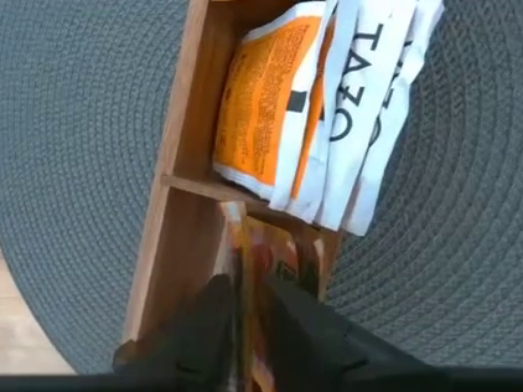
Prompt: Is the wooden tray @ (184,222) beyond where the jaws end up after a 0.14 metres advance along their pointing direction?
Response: no

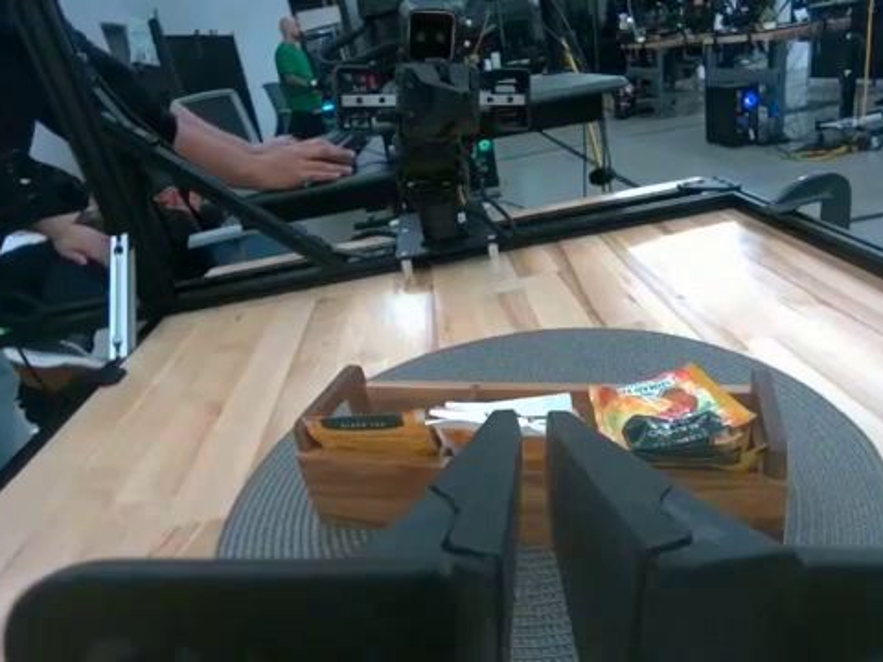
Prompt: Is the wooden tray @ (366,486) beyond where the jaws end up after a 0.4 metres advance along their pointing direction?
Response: no

